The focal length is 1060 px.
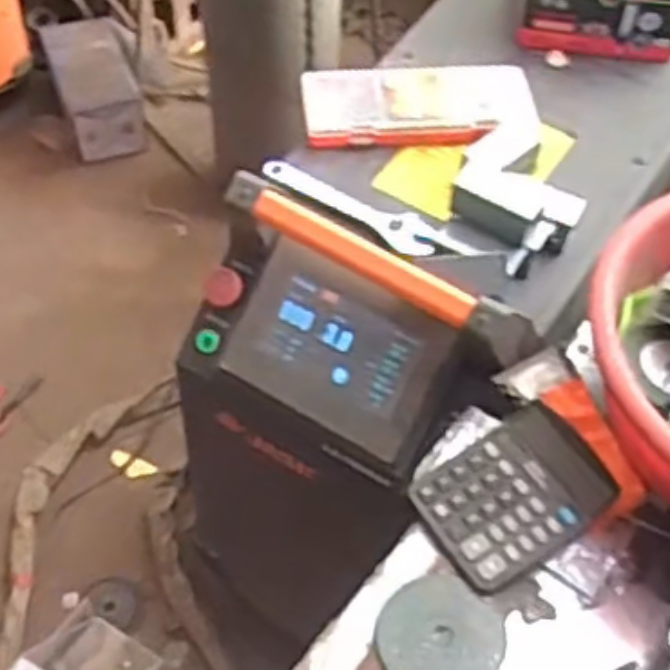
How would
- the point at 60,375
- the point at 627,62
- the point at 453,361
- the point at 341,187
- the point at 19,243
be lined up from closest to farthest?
the point at 453,361 → the point at 341,187 → the point at 627,62 → the point at 60,375 → the point at 19,243

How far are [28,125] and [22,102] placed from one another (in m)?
0.066

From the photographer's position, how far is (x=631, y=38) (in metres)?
1.244

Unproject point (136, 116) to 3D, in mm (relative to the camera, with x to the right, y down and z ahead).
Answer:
(-395, -433, 2165)

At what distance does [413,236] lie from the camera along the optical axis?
1045 mm

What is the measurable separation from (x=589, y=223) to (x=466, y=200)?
167 millimetres

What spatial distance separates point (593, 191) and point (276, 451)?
1.443 feet

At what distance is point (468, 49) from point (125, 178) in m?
1.009

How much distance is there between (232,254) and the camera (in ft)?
3.649

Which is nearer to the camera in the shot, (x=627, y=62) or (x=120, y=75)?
(x=627, y=62)

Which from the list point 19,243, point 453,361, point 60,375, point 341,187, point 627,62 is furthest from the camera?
point 19,243

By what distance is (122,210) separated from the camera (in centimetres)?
203.7

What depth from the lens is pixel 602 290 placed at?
90.9 centimetres

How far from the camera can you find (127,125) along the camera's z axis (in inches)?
84.77

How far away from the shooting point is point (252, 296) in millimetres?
1079

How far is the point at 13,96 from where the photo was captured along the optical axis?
2197 mm

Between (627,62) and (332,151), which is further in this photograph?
(627,62)

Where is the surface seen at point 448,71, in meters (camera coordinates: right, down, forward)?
(0.127, -0.293, 1.203)

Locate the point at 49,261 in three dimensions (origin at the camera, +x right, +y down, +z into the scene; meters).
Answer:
(-0.526, -0.134, 1.991)

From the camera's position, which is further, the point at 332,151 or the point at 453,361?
the point at 332,151

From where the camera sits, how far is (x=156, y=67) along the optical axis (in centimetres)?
220.7

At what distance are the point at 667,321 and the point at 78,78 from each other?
1.525 m

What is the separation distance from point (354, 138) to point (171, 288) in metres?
0.859
